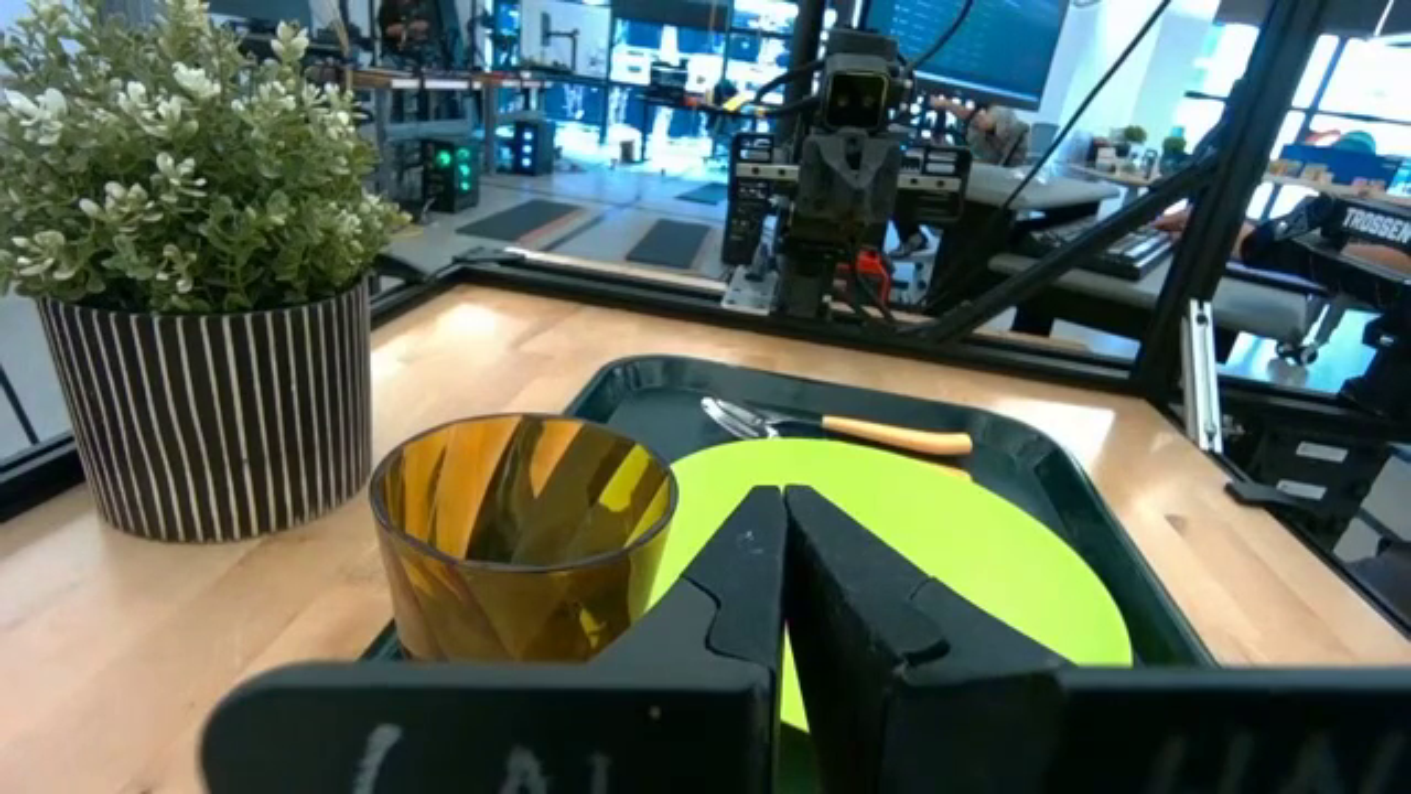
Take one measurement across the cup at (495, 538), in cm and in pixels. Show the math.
Physical size ~ 7.8 cm
Opposite edges: (380, 538), (664, 538)
Apparent size = 664 - 380 = 284 px
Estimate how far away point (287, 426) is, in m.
0.35
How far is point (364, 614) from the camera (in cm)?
32.1
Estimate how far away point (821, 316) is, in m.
0.78
